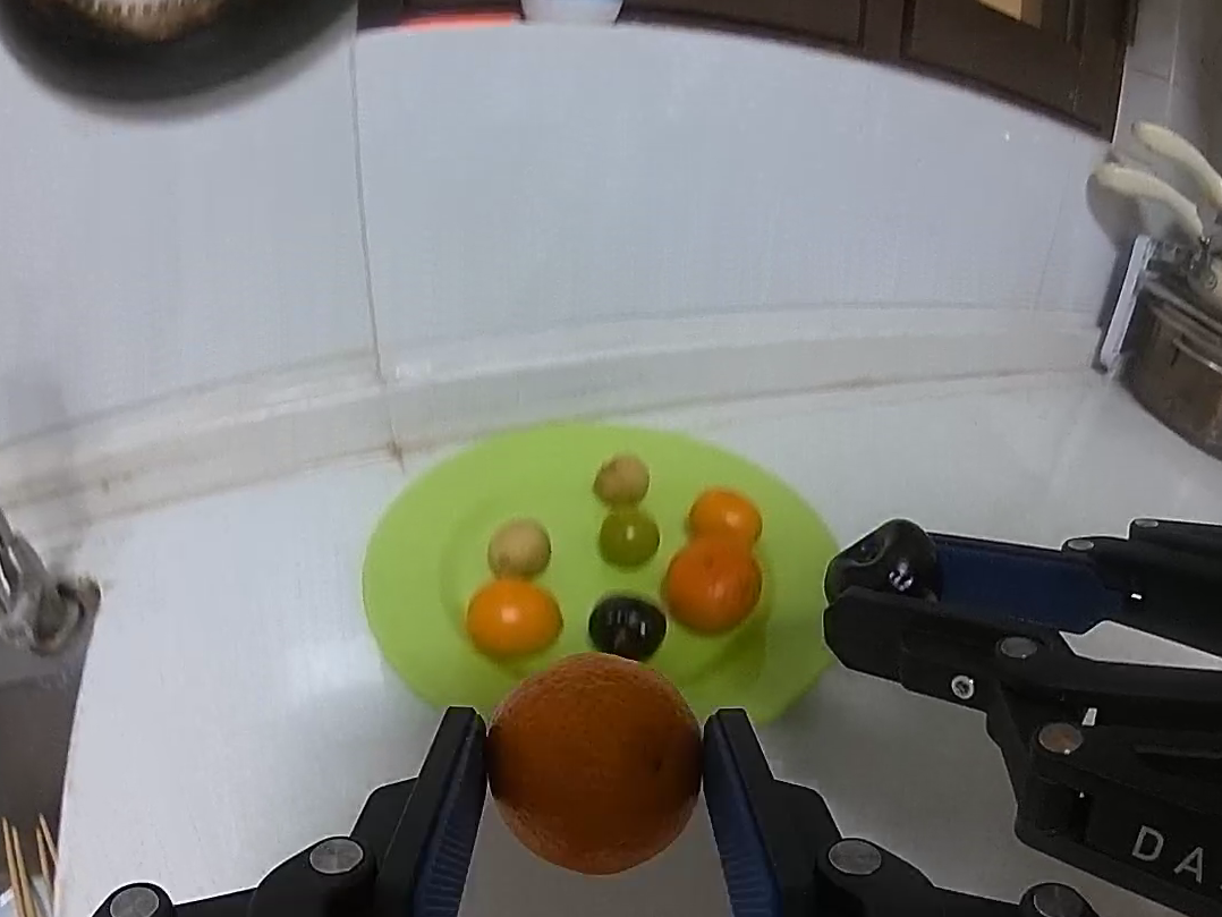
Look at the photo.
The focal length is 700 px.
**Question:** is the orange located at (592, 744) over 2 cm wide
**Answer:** Yes

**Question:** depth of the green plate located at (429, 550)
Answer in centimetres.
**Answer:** 31.6 cm

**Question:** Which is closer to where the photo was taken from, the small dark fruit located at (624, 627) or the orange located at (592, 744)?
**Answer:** The orange

